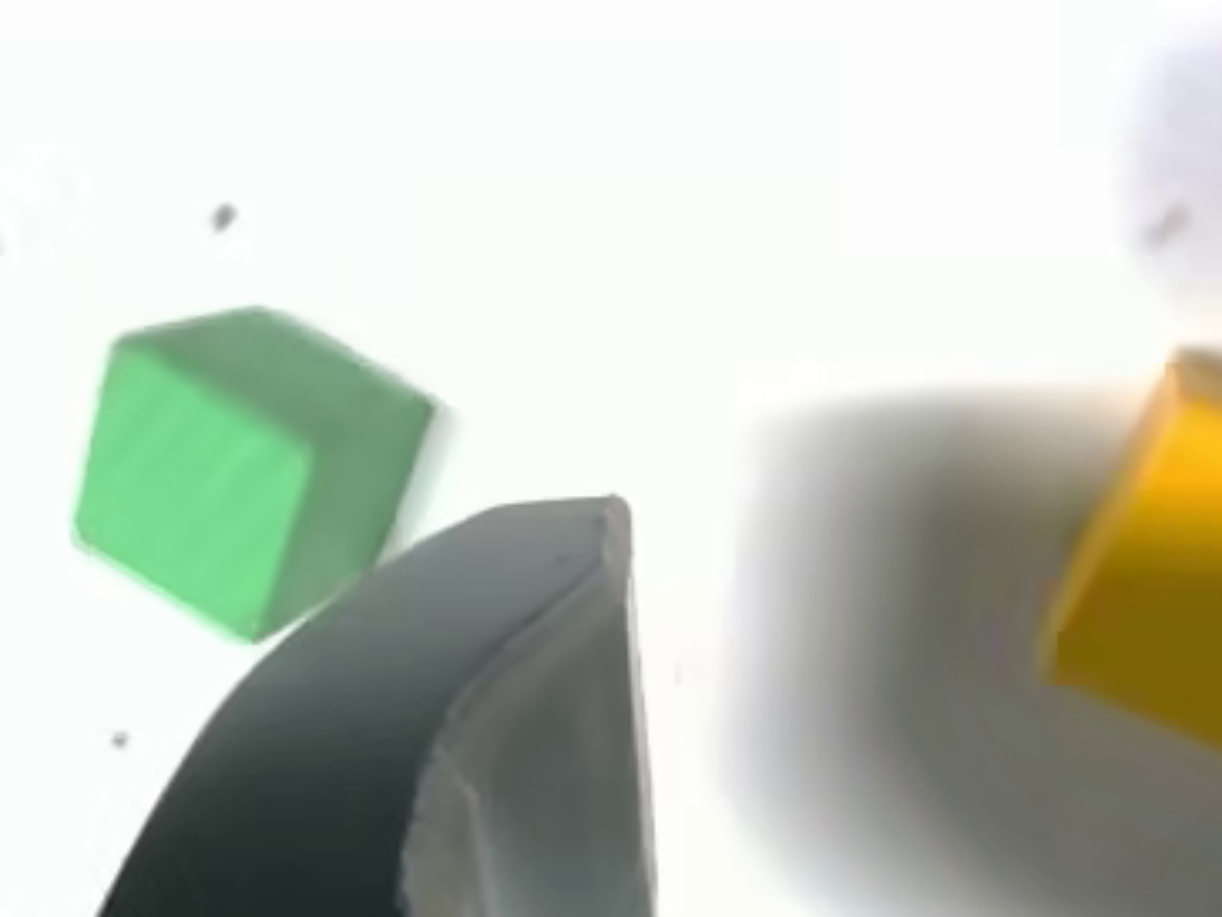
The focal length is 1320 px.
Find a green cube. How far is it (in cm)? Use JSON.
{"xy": [250, 461], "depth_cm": 20.7}
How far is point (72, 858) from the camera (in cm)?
31.4
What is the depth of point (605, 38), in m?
0.204
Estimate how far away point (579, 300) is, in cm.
22.0
